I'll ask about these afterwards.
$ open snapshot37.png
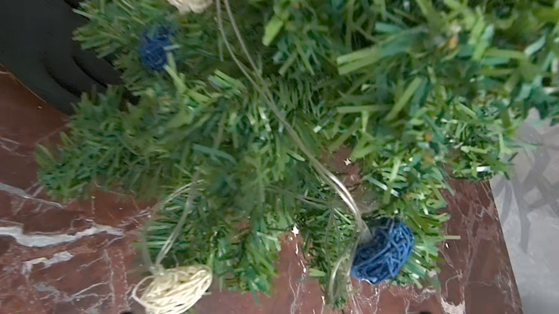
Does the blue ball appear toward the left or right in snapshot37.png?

Right.

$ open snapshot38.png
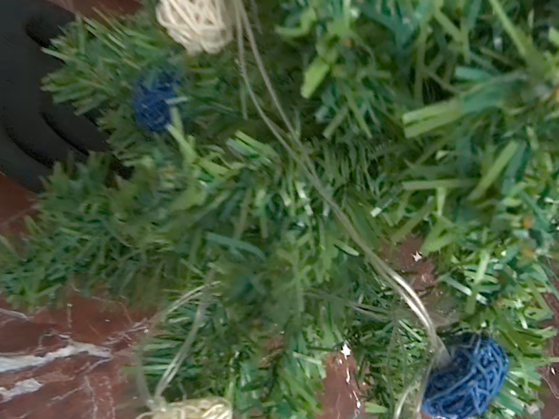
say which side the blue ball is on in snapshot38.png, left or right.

Right.

